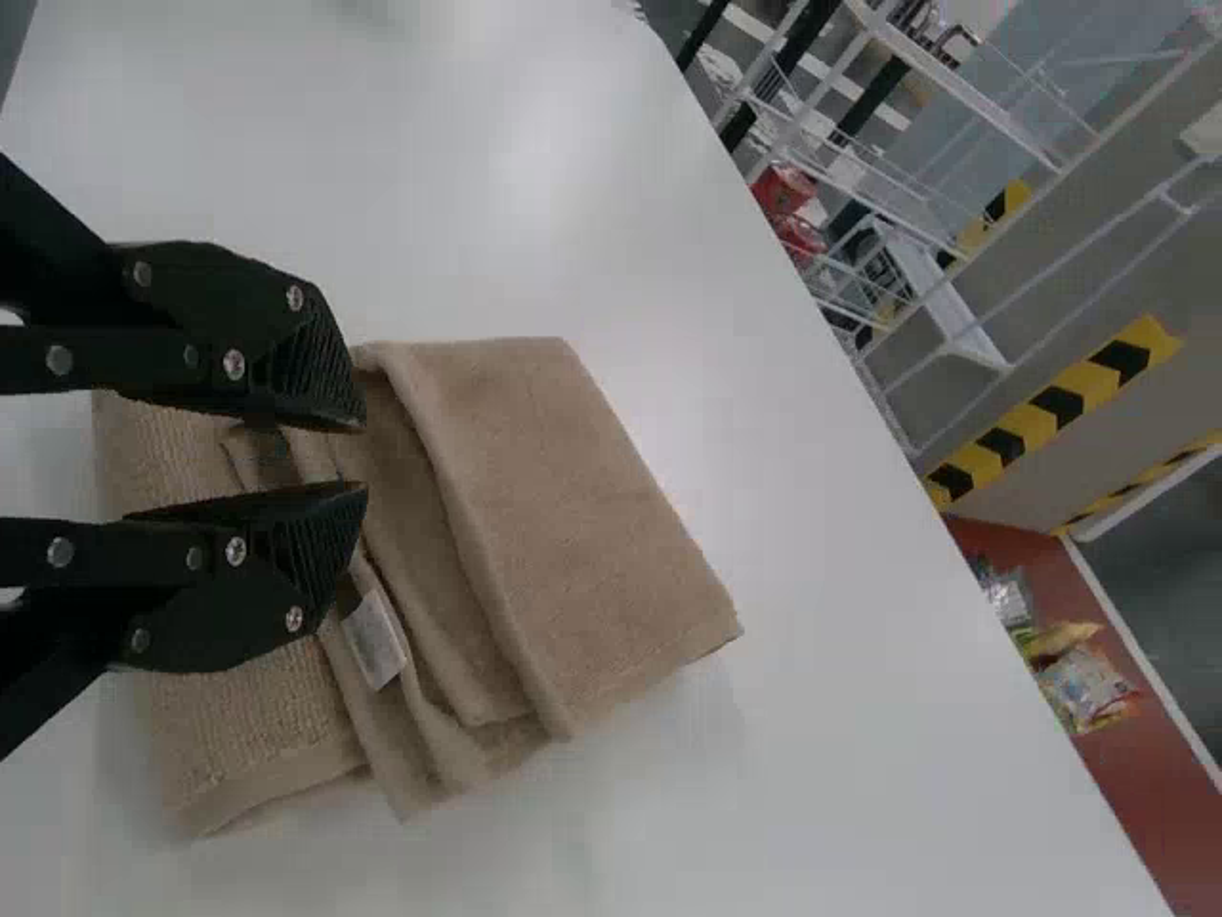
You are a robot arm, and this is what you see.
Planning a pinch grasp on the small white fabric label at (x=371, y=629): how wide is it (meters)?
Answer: 0.017 m
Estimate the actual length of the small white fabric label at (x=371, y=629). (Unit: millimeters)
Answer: 28 mm
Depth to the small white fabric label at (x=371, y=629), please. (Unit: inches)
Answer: 10.0 in
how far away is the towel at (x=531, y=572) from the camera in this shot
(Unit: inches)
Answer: 11.2 in
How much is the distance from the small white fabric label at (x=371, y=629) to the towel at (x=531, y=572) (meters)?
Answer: 0.061 m
